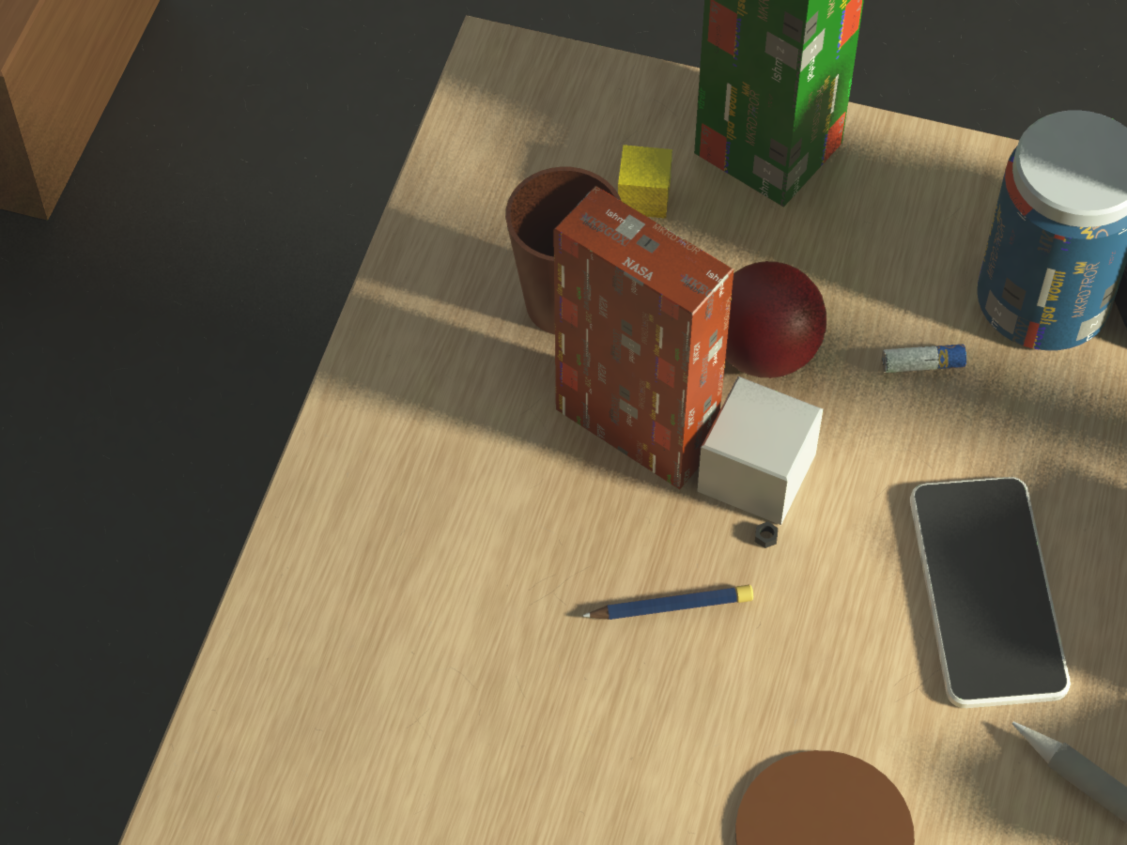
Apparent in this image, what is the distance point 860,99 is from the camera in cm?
276.4

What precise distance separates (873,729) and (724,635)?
0.101 m

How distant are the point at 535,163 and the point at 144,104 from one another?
128.5 cm

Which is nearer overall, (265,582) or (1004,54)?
(265,582)

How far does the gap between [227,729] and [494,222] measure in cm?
38.2

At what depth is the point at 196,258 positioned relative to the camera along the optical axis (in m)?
2.650

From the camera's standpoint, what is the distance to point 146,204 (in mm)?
2689

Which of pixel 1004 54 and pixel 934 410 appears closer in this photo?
pixel 934 410

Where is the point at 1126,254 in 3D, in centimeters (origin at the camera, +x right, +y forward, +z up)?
(33.3, 143.8, 9.9)

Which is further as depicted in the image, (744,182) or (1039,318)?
(744,182)

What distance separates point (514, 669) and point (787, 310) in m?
0.267

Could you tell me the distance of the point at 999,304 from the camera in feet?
4.862

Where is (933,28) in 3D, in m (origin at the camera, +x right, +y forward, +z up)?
(0.429, 2.819, 0.457)

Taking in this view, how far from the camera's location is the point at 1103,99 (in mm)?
2763

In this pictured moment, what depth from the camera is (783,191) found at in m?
1.546

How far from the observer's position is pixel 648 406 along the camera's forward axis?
1398 mm

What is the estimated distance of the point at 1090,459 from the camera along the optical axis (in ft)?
4.789
